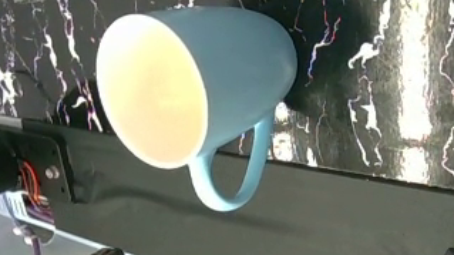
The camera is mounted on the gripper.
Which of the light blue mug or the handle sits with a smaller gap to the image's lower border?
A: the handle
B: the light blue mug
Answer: A: the handle
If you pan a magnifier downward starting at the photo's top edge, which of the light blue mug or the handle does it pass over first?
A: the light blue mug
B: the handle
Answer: A: the light blue mug
